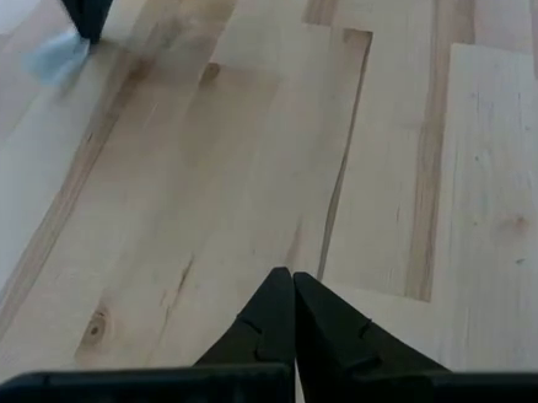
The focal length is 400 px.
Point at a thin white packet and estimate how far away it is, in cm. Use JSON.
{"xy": [55, 60], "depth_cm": 23.5}
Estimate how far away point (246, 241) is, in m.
0.174
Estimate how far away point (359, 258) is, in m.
0.167
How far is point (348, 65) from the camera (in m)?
0.220
